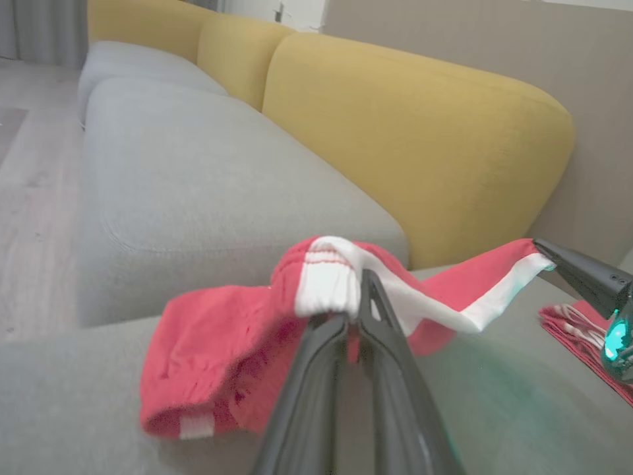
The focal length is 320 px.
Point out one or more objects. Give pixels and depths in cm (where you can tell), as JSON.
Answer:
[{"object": "grey cushion", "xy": [523, 409], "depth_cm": 25.6}, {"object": "grey seat", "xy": [194, 164], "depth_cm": 62.6}, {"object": "garment", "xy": [219, 349]}]

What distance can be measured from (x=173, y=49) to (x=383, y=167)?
218.2 cm

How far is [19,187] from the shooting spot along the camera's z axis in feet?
3.603

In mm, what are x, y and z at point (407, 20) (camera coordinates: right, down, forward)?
(319, -764, 1116)

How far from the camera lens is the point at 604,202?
2.118ft

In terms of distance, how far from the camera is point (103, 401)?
207 mm

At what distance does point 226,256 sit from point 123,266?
0.404ft

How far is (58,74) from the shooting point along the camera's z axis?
2502mm

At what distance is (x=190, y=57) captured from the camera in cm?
235.6

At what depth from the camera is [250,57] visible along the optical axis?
4.946 ft

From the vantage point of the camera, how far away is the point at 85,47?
2811 millimetres

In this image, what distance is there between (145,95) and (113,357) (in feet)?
3.185

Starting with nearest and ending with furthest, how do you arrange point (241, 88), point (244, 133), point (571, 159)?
point (571, 159) → point (244, 133) → point (241, 88)

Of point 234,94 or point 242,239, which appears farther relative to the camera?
point 234,94

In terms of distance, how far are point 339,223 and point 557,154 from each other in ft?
1.620

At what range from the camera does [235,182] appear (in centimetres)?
59.3

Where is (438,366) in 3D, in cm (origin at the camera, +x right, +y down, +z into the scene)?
(11.2, 11.9, 28.1)

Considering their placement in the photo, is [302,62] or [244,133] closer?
[244,133]
